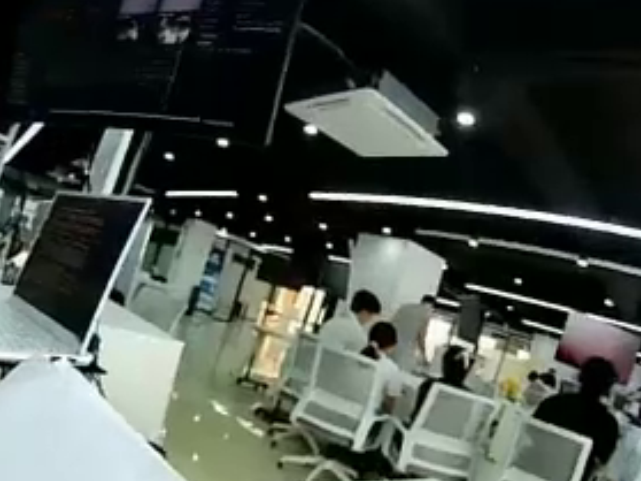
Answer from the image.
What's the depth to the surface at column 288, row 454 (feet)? Roughly 10.5 feet.
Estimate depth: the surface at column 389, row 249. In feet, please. Roughly 17.8 feet.
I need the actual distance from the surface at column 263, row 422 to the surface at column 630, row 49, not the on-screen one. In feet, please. Roughly 13.0 feet.
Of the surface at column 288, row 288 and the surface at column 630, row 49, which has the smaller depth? The surface at column 630, row 49.
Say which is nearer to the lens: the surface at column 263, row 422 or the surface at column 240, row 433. The surface at column 240, row 433.
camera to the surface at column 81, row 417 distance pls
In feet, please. Roughly 0.8 feet.
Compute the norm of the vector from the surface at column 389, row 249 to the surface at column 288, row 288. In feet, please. Roughly 4.1 feet.
